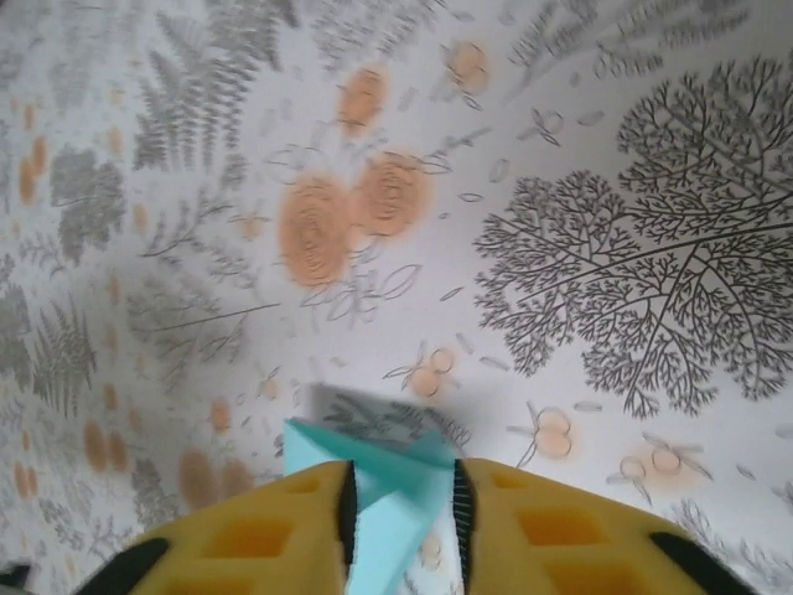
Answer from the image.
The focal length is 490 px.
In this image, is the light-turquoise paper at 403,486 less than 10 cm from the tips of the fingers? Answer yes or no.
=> Yes.
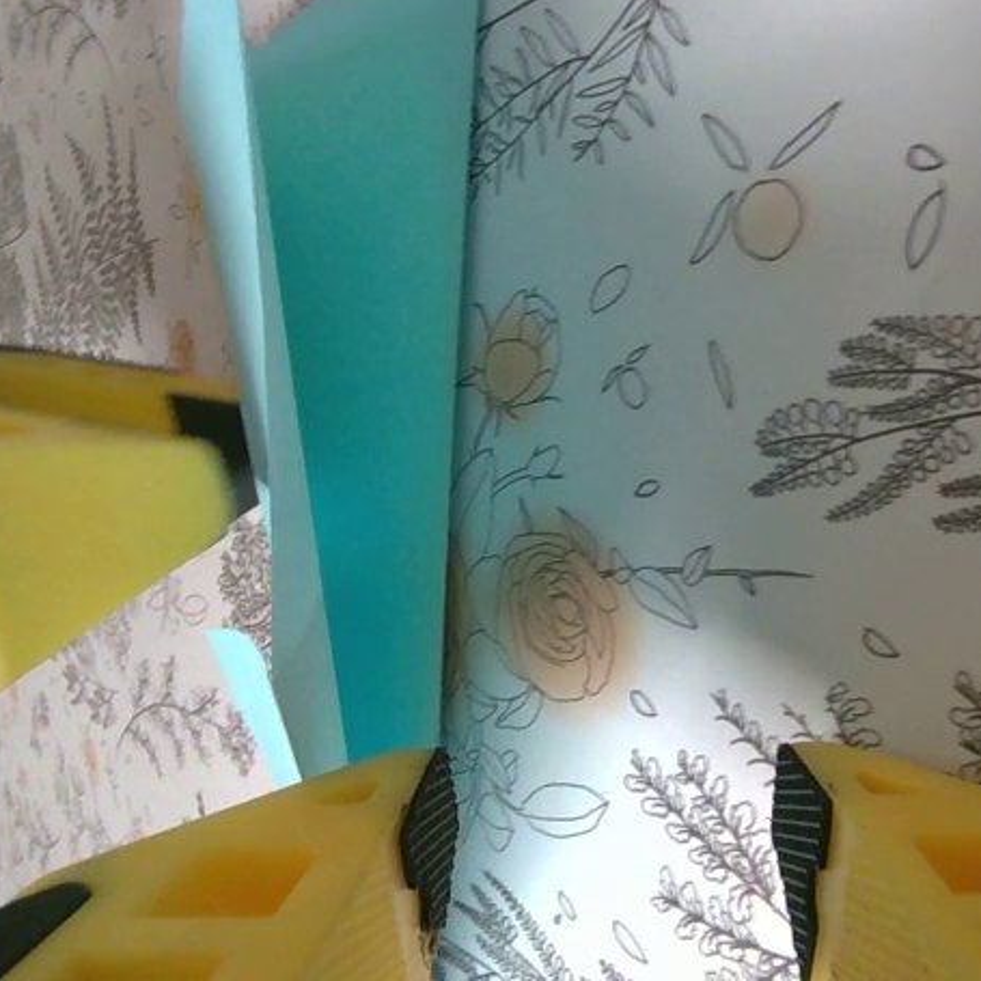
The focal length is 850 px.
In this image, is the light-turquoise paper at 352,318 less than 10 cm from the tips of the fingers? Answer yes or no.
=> Yes.
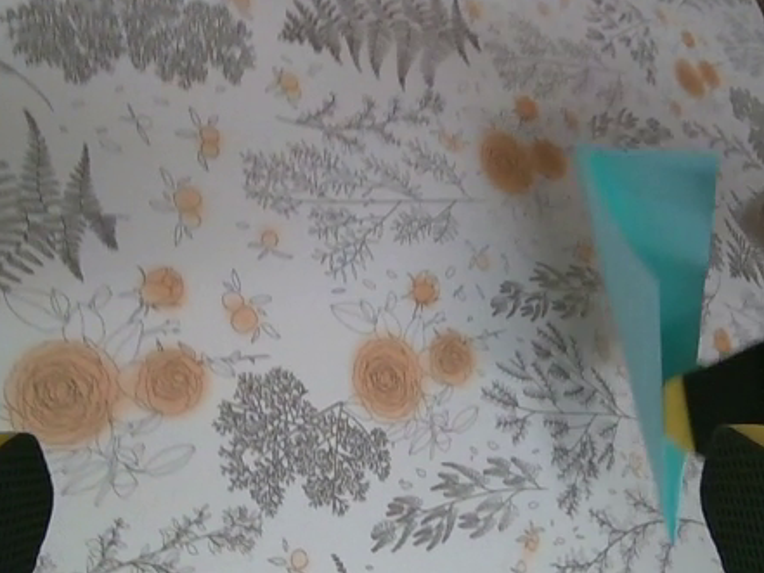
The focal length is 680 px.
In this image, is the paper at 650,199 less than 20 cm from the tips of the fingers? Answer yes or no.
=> No.
